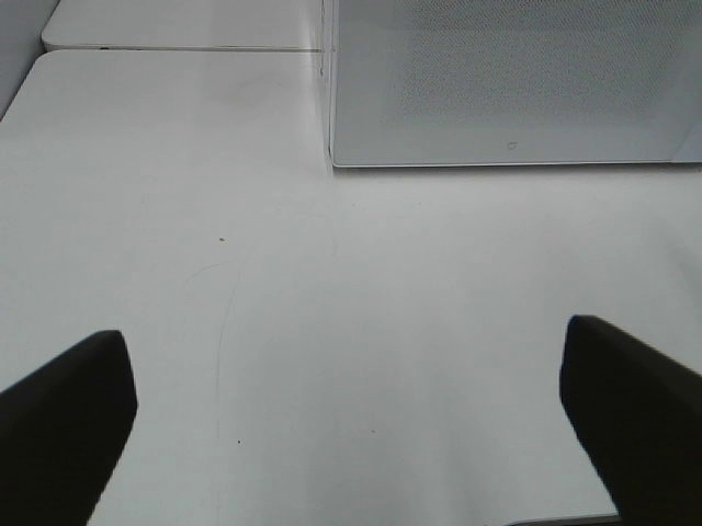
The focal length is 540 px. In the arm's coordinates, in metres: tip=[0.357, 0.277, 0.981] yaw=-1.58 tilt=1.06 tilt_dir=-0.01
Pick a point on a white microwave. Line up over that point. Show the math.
White microwave: at (506, 77)
Where the gripper would land: below the picture
Offset right in the picture ≈ 0.143 m
Offset up in the picture ≈ 0.360 m
Picture right, in the arm's axes = (cos(yaw), sin(yaw)) = (cos(-1.58), sin(-1.58)) = (-0.009, -1.000)
Picture up, in the arm's axes = (-sin(yaw), cos(yaw)) = (1.000, -0.009)
Move = offset right × picture right + offset up × picture up = 0.143 × (-0.009, -1.000) + 0.360 × (1.000, -0.009) = (0.359, -0.146) m
Goal = tip + move = (0.357, 0.277) + (0.359, -0.146) = (0.716, 0.131) m
Length of the move = √(0.359² + (-0.146)²) = 0.388 m
Lined up to begin with (within 0.02 m)? 0.388 ≥ 0.02, so no
